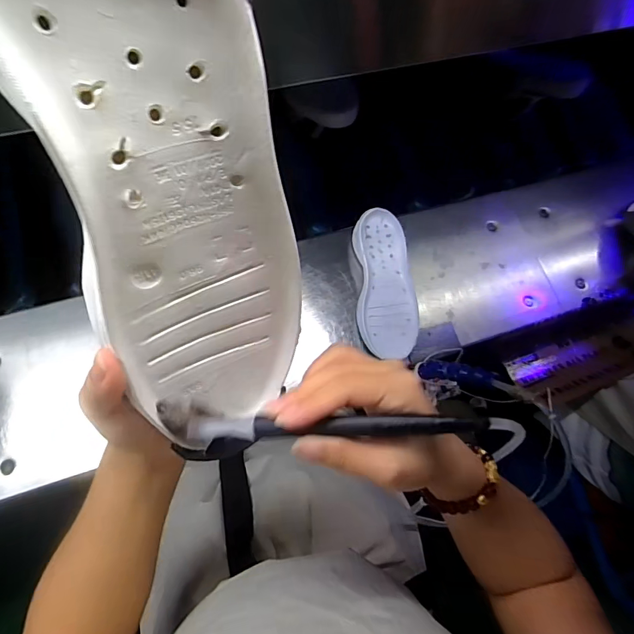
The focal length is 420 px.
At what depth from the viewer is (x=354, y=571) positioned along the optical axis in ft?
1.027

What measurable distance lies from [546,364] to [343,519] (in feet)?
1.783

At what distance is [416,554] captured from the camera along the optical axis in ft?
1.523

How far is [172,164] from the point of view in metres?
0.176

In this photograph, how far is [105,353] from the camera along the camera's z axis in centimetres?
18.8

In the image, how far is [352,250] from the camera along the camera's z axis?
63.1cm

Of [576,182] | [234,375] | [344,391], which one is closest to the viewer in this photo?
[344,391]

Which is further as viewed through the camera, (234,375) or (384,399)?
(234,375)

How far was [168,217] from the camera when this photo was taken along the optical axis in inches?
7.36

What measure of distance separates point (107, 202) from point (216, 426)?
14.4 centimetres

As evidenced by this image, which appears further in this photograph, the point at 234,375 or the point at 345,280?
the point at 345,280

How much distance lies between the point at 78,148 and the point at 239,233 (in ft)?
0.259

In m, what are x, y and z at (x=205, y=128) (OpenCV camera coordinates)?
(-0.046, -0.078, 0.174)

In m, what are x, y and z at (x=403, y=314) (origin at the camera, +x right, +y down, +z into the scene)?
(0.123, -0.003, 0.600)

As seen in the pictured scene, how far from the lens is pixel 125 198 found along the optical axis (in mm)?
172

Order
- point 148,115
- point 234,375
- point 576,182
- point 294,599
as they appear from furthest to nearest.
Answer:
point 576,182
point 294,599
point 234,375
point 148,115

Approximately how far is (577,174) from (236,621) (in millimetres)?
817

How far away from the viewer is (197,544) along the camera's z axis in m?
0.404

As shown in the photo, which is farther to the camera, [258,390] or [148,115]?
[258,390]

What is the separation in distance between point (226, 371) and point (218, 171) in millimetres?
116

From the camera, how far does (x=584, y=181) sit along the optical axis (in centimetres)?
72.8

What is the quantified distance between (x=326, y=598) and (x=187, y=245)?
0.247 metres

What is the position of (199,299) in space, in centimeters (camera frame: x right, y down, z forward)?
(-6.1, -0.9, 21.7)
